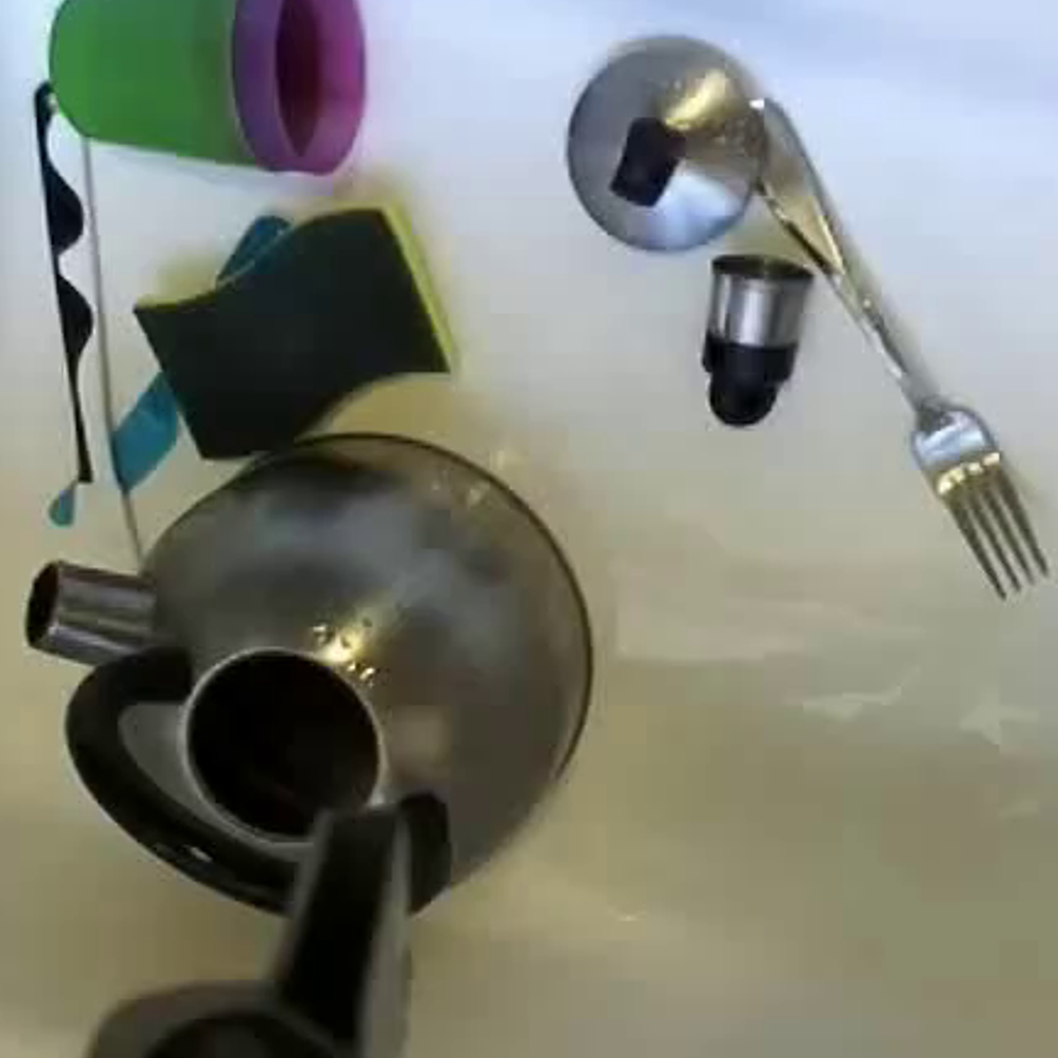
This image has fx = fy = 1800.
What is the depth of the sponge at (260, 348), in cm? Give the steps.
Real size ≈ 11.4 cm
Endpoints: (170, 390), (419, 276)
Apparent size = √((419 − 170)² + (390 − 276)²) = 274 px
Depth = focal length × real size / apparent size = 1800 × 11.4 / 274 = 74.9 cm
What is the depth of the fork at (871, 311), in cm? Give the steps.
Real size ≈ 19.9 cm
Endpoints: (770, 143), (1033, 582)
Apparent size = √((1033 − 770)² + (582 − 143)²) = 512 px
Depth = focal length × real size / apparent size = 1800 × 19.9 / 512 = 70.0 cm
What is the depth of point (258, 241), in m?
0.717
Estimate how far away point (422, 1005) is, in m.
0.823
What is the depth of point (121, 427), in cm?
76.2
